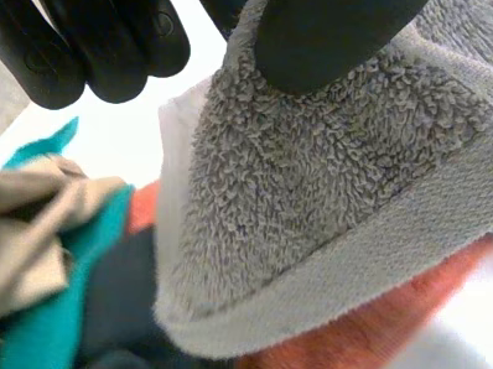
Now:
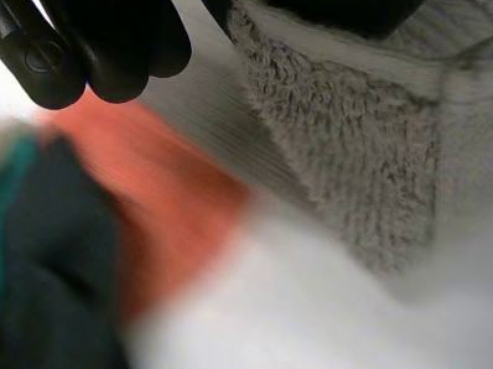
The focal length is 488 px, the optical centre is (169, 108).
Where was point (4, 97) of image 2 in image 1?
[102, 145]
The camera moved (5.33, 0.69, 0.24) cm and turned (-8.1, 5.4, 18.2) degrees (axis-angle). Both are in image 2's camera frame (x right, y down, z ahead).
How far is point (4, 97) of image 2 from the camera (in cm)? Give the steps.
Same point in image 1: (102, 145)
Lens distortion: small
With the camera's turn undone = (102, 145) rotated by (8.1, -5.4, -18.2) degrees = (60, 104)
Parallax in x = 60 - 4 = 56 px
Pixels from centre = 60 - 169 = -109 px
Depth = (focal length * move right - pixels from centre * move ahead) / parallax = (488 * 5.33 - (-109) * 0.24) / 56 = (2601.04 - (-26.16)) / 56 = 2627.2 / 56 = 46.9 cm
